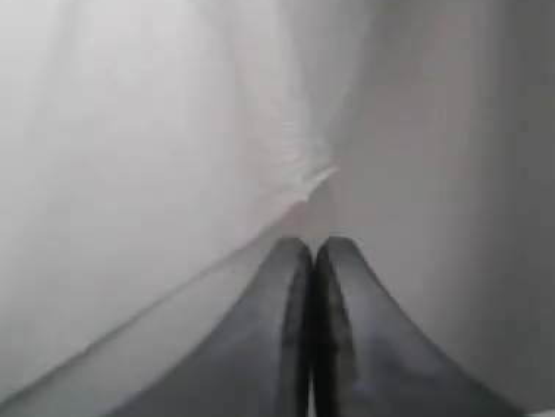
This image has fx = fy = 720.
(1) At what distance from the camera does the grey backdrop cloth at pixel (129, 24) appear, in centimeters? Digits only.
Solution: 86.4
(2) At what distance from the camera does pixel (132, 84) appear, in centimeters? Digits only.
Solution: 87.4
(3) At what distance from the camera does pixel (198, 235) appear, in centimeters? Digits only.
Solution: 90.7
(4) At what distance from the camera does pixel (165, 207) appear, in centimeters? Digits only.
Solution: 90.0
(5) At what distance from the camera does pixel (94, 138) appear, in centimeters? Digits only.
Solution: 88.2
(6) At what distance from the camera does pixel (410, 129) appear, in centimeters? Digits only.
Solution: 90.3
